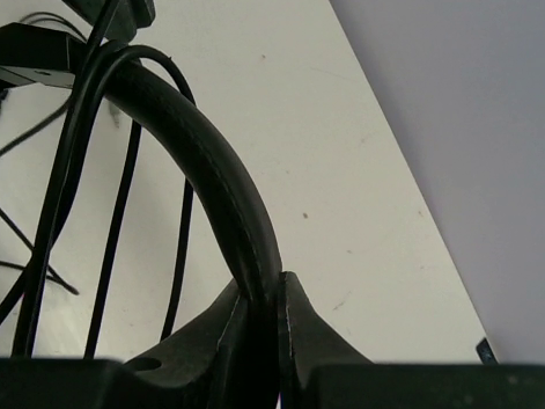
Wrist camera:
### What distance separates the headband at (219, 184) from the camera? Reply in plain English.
Around 11.6cm.

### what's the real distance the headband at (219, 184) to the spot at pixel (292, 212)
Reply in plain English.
The distance is about 41.6cm.

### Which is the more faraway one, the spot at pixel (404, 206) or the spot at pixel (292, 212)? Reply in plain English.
The spot at pixel (404, 206) is the farther one.

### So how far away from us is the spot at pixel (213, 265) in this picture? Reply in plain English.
Roughly 45.7cm from the viewpoint.

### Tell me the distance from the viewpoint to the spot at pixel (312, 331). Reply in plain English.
9.7cm or so.

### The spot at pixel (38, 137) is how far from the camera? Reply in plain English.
About 40.8cm.

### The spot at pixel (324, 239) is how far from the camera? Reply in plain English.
Depth: 54.3cm.

